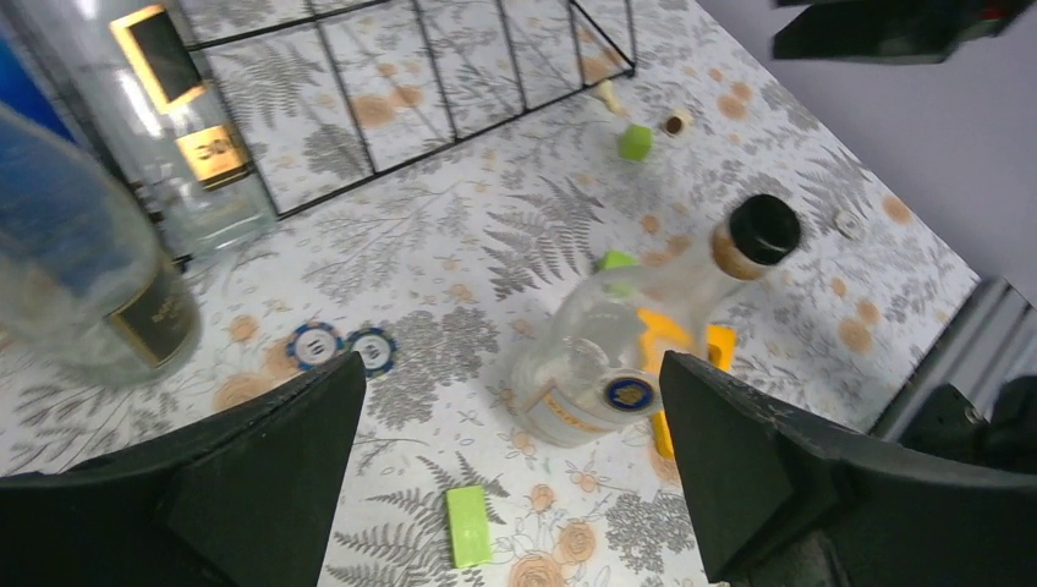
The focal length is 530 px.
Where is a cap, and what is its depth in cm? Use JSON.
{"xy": [764, 229], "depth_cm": 20.2}
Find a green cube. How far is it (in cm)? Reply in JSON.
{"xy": [466, 498], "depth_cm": 36.0}
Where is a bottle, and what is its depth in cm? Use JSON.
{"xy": [631, 314], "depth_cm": 26.8}
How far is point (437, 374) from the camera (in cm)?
40.6
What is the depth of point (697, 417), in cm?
12.2
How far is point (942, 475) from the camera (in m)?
0.063
